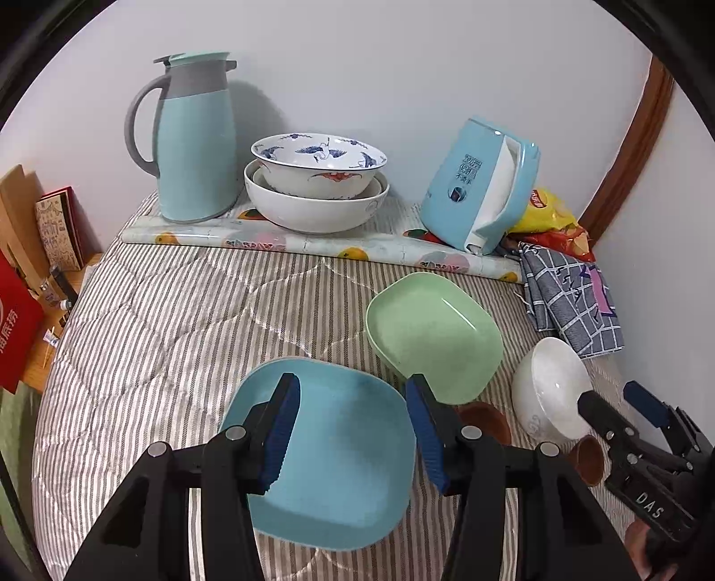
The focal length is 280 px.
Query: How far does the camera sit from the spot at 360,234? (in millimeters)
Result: 364 mm
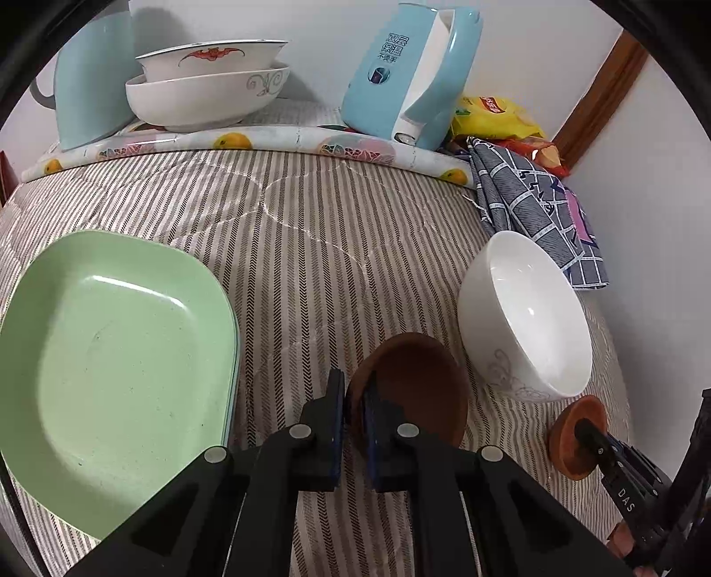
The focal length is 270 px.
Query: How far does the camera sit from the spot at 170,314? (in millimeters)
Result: 116 mm
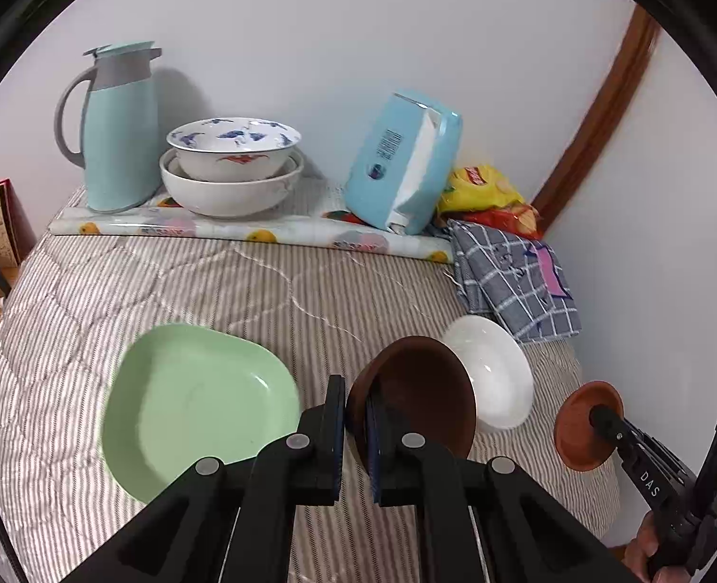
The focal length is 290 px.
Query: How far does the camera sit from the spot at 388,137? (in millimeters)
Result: 354 mm
